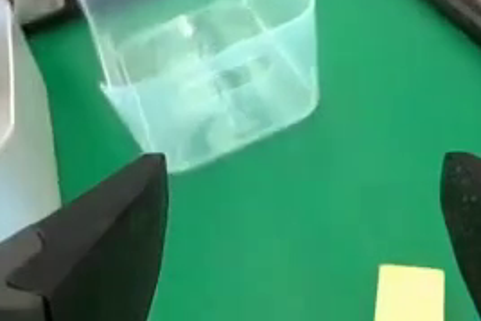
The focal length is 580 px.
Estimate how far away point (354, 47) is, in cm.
42.8
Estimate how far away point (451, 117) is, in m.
0.355
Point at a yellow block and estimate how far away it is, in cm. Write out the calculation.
Position in the image: (410, 303)
Edge pixels: (376, 305), (444, 305)
Apparent size = 444 - 376 = 68 px
Physical size ~ 2.9 cm
Depth = focal length * physical size / apparent size = 580 * 2.9 / 68 = 24.7 cm
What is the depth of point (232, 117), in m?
0.361
